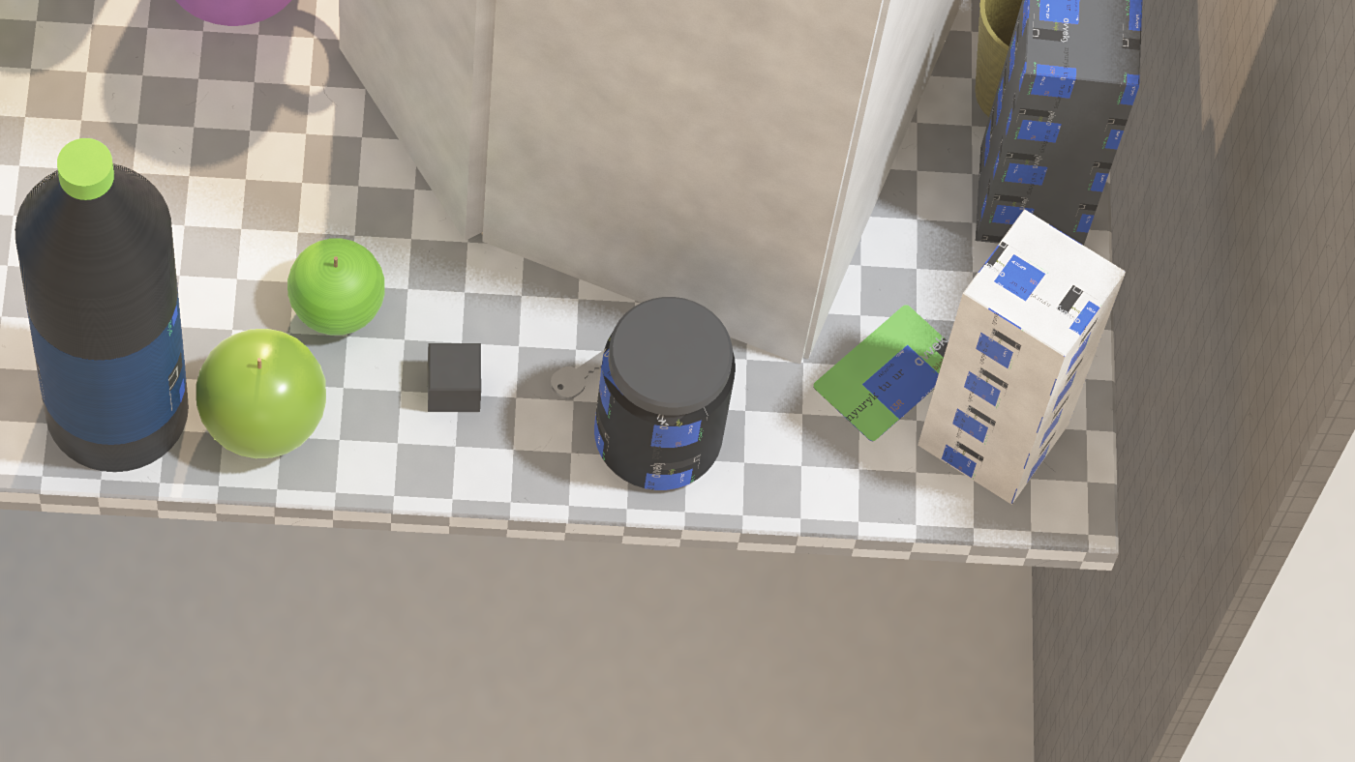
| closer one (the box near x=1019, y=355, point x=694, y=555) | the box near x=1019, y=355 |
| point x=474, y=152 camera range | 7.9 ft |
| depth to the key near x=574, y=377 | 8.1 ft |
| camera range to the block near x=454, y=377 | 7.9 ft |
